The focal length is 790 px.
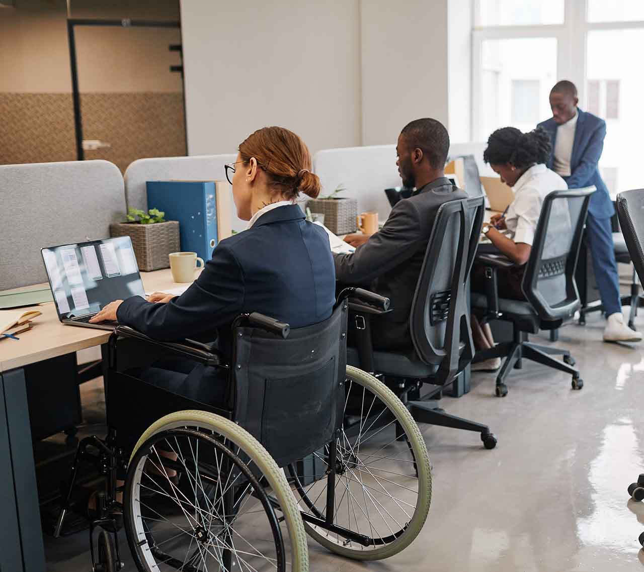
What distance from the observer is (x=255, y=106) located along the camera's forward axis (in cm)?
545

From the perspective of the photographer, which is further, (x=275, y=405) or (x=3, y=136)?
(x=3, y=136)

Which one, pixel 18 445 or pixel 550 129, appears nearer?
pixel 18 445

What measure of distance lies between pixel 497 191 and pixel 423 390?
4.90 ft

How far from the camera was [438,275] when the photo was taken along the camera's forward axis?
8.11 ft

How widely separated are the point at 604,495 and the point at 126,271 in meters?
1.62

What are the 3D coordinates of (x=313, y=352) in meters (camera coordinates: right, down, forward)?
(-0.02, 0.15, 1.77)

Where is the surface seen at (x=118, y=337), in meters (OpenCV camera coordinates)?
(-0.50, 0.13, 1.94)

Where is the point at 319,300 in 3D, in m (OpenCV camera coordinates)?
(-0.01, 0.03, 1.79)

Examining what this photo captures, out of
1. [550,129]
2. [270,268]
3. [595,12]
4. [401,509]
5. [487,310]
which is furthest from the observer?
[595,12]

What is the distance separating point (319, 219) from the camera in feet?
11.1

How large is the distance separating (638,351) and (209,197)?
7.92 ft

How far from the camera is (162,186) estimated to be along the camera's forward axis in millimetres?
2949

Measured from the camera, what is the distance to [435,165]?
2.62 m

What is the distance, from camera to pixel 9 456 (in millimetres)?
1817

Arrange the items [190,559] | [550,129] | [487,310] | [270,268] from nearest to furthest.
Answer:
1. [270,268]
2. [190,559]
3. [487,310]
4. [550,129]

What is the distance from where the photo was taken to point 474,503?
2.45 metres

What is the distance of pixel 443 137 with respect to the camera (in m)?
2.63

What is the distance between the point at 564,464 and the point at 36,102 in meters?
4.03

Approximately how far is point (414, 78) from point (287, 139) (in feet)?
12.5

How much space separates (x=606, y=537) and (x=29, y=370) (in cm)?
189

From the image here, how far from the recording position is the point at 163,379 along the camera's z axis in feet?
6.45

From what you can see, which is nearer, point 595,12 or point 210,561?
point 210,561
